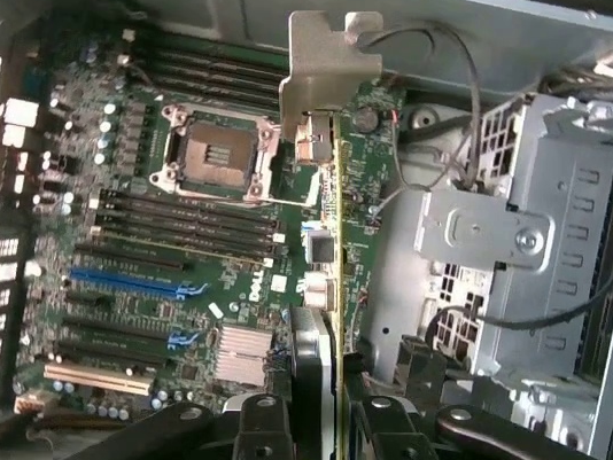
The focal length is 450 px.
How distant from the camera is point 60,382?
0.357m

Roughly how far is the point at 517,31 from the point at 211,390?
13.39 inches

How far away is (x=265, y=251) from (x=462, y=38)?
0.209 meters

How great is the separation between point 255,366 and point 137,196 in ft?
0.555

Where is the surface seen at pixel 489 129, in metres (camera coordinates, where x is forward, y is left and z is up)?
(0.356, -0.142, 0.079)

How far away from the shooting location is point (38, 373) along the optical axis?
1.195 ft

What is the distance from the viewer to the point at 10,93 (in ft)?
1.109

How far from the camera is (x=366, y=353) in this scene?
39.0 cm

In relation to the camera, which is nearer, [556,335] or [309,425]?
[309,425]

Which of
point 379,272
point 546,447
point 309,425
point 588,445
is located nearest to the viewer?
point 546,447

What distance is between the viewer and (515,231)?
0.997 ft

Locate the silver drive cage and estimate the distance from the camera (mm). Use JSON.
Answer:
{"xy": [533, 243], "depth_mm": 305}

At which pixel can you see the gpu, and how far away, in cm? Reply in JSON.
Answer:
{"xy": [326, 301], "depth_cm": 14.9}

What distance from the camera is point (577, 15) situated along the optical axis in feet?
0.808

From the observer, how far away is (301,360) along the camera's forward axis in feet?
0.433

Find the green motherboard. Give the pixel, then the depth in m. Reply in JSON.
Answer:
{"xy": [155, 254], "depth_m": 0.367}

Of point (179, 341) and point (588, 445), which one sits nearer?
point (588, 445)

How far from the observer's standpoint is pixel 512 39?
28.5 cm

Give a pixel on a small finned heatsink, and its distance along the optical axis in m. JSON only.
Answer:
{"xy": [240, 357], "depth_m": 0.366}

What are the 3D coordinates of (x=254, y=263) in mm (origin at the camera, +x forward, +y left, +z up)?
(371, 43, -27)

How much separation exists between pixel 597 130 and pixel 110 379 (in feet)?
1.264
